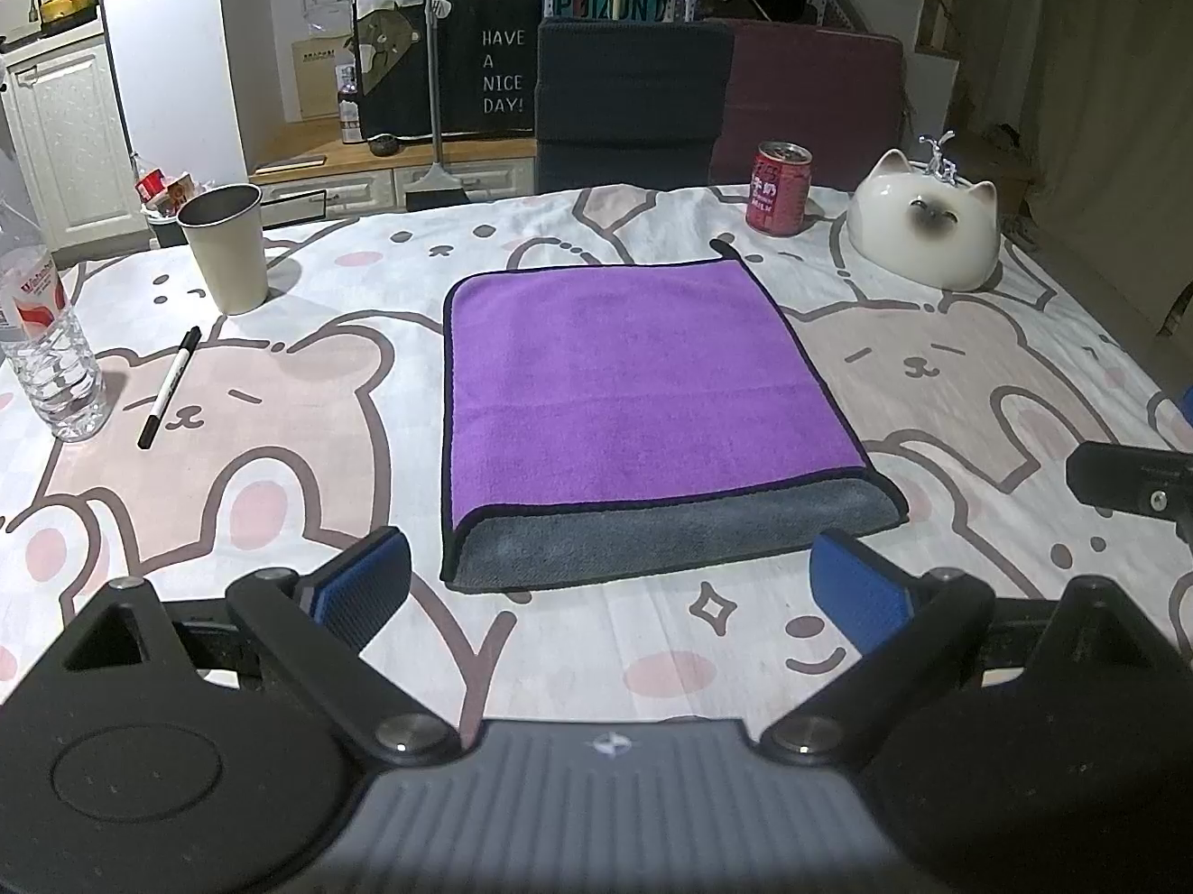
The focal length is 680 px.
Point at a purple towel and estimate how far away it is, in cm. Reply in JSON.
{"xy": [639, 419], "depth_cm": 47.9}
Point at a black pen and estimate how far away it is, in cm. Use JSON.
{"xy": [193, 337], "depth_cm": 52.0}
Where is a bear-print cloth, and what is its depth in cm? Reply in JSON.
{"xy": [298, 436], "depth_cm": 45.0}
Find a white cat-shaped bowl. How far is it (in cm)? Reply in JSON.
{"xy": [925, 227], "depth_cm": 62.1}
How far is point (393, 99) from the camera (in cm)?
200.4
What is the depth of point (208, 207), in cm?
53.3
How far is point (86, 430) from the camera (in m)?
0.420
